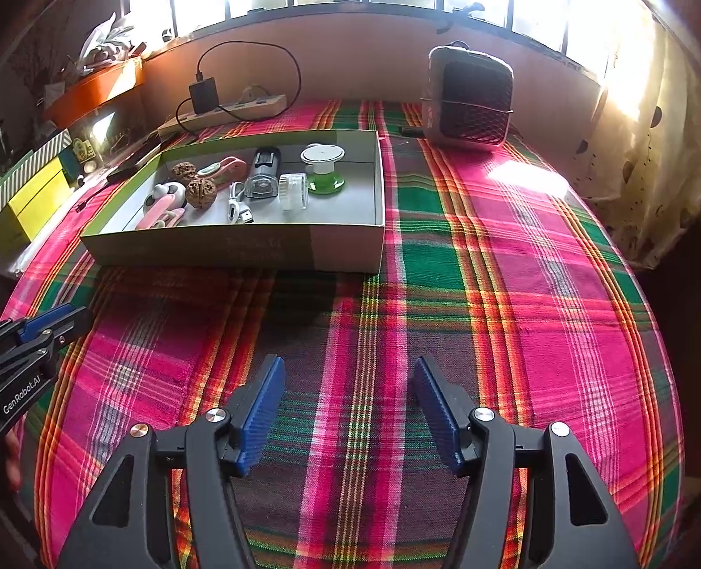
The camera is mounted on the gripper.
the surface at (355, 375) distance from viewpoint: 12.2 centimetres
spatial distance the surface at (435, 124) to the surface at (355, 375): 28.6 centimetres
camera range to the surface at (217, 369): 12.1 centimetres
